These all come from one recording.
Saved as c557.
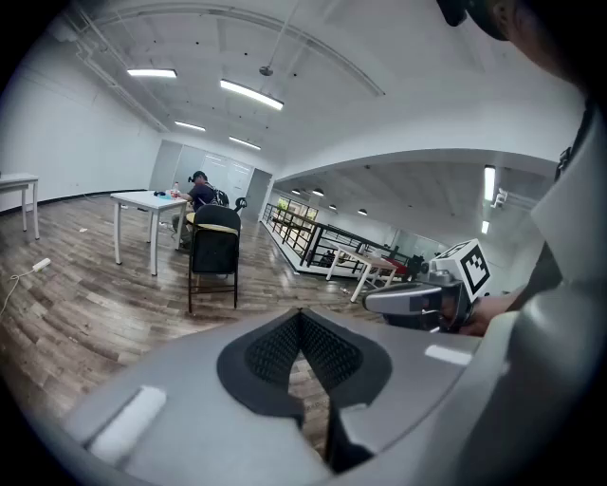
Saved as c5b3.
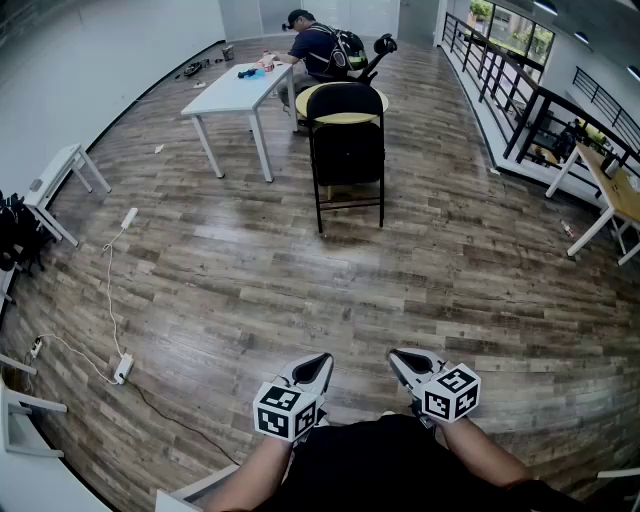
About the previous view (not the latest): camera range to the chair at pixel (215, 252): 4.0 feet
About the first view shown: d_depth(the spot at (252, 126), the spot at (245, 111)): 3.0 feet
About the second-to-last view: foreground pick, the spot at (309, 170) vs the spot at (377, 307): The spot at (377, 307)
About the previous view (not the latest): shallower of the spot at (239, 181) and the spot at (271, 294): The spot at (271, 294)
